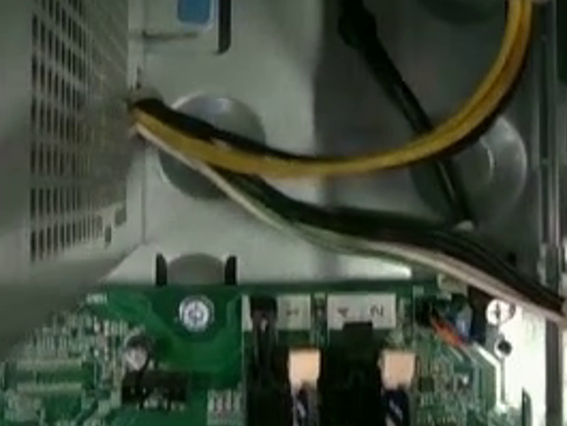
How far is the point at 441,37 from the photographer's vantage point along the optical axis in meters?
0.218

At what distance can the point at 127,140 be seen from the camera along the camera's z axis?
0.176m

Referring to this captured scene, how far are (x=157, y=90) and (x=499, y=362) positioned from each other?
0.354ft

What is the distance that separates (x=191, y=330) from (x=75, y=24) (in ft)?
0.362

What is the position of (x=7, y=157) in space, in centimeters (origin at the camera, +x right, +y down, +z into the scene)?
(-2.3, -0.5, 6.9)

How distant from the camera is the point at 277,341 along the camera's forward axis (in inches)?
8.00

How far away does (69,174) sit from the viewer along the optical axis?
102 millimetres

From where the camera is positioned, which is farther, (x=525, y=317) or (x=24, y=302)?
(x=525, y=317)

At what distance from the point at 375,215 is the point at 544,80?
0.057m

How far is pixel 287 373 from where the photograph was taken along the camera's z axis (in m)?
0.195

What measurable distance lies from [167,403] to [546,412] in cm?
9.6

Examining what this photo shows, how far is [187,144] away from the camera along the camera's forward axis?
18.4cm

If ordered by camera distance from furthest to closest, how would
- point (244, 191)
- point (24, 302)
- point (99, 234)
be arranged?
point (244, 191)
point (99, 234)
point (24, 302)

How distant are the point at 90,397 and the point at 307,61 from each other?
9.8 centimetres

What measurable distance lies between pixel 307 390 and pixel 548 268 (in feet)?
0.228

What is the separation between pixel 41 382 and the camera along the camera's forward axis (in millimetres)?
201

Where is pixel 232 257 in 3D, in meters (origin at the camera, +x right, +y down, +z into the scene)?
(-0.013, 0.011, 0.212)

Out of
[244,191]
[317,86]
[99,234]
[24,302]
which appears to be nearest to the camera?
[24,302]

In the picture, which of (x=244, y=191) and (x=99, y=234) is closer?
(x=99, y=234)

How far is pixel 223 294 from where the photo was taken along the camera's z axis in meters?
0.205

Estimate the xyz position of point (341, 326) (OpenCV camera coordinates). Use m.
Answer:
(0.013, 0.026, 0.203)

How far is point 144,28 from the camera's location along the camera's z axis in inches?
8.25

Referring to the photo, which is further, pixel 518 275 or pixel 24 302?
pixel 518 275
